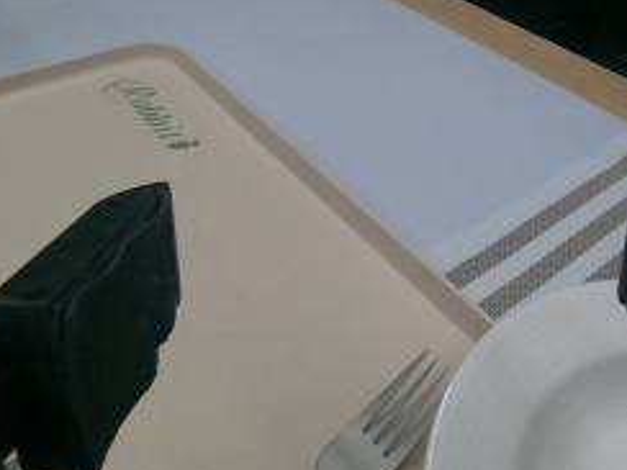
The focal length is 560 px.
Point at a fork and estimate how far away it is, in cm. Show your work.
Pixel: (373, 443)
Opposite edges: (366, 410), (407, 452)
Span in pixels = √((407 - 366)² + (452 - 410)²) = 59 px
Actual span ≈ 2.1 cm
Distance from the camera = focal length × actual span / span in pixels = 560 × 2.1 / 59 = 19.9 cm
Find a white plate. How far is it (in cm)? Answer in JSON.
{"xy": [571, 409], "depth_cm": 20.9}
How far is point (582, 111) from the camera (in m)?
0.410
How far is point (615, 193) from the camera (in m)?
0.340
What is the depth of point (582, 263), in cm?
29.4
